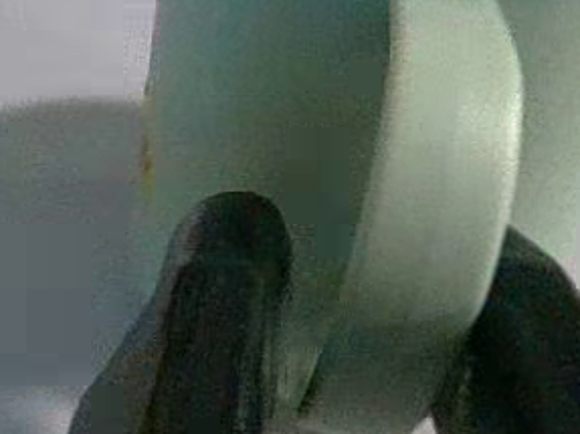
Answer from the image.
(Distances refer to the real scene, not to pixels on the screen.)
- pixel (19, 356) → pixel (203, 75) length: 2.3 inches
- pixel (158, 328)/pixel (203, 75) closer to camera: pixel (158, 328)
- pixel (19, 356) depth: 5.3 inches
- pixel (433, 408) depth estimate: 3.4 inches
- pixel (45, 404) depth (from camera): 5.1 inches
- closer: pixel (481, 374) or pixel (162, 93): pixel (481, 374)
- true distance pixel (158, 328) to pixel (481, 374): 1.1 inches
